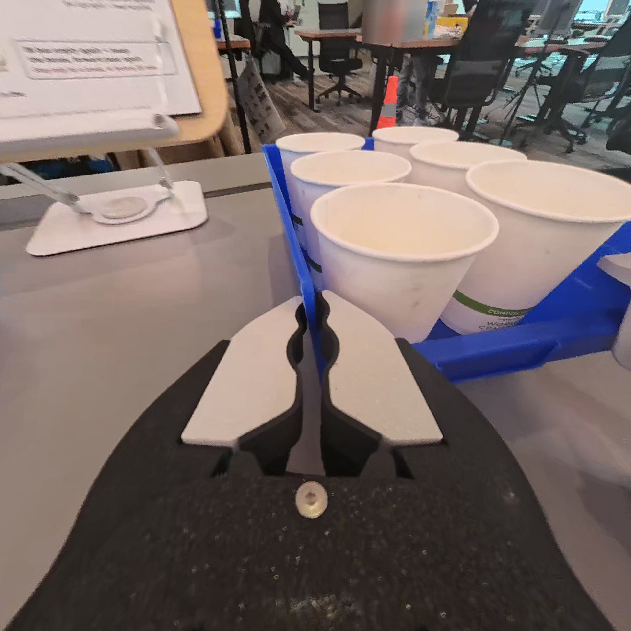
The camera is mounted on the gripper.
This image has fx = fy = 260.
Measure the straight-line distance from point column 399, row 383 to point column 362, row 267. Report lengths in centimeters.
Approx. 6.0 cm.
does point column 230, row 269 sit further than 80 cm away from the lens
No.
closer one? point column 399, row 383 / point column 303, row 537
Point column 303, row 537.
